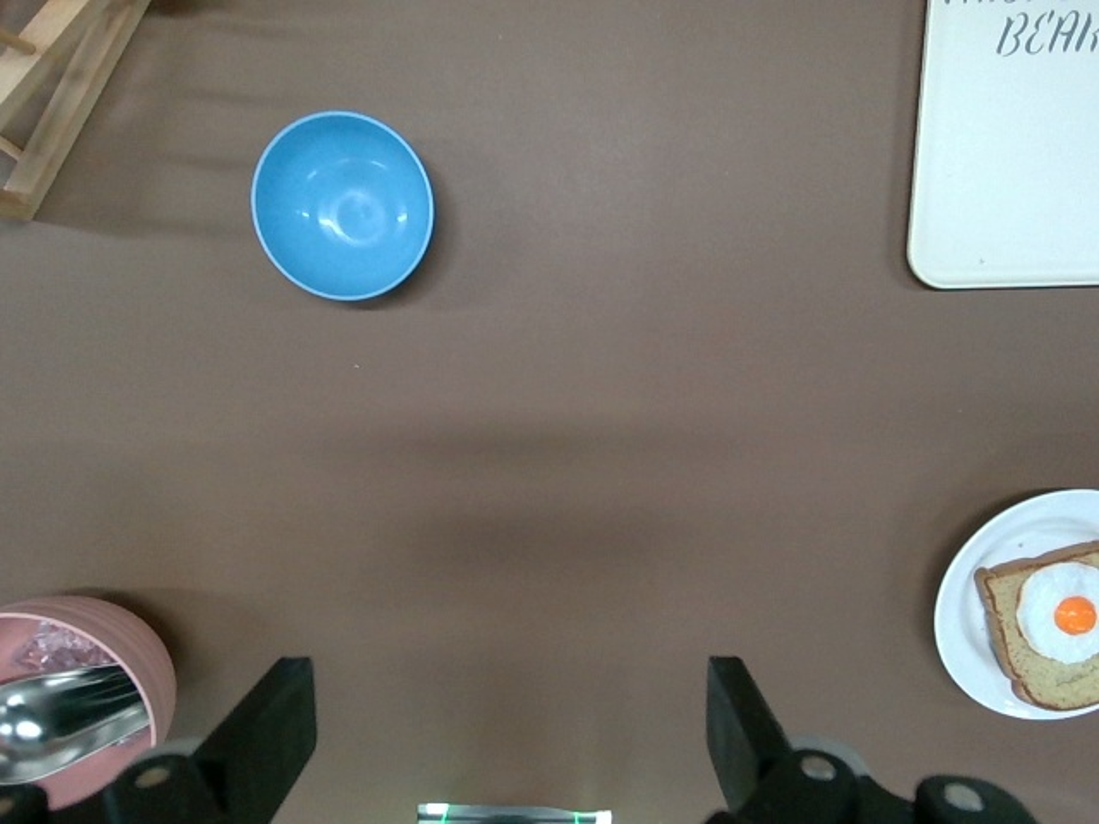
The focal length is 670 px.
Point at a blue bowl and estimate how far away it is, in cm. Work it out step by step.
Position in the image: (342, 205)
Opposite edges: (342, 112), (342, 301)
Apparent span = 301 - 112 = 189 px
Physical span ~ 13.9 cm
Depth = focal length * physical span / apparent span = 670 * 13.9 / 189 = 49.3 cm
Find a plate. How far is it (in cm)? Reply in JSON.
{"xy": [969, 644], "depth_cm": 60.4}
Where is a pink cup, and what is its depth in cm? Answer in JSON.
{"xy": [145, 656], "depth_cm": 56.1}
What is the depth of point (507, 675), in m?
0.630
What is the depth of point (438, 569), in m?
0.607
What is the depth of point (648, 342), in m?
0.566
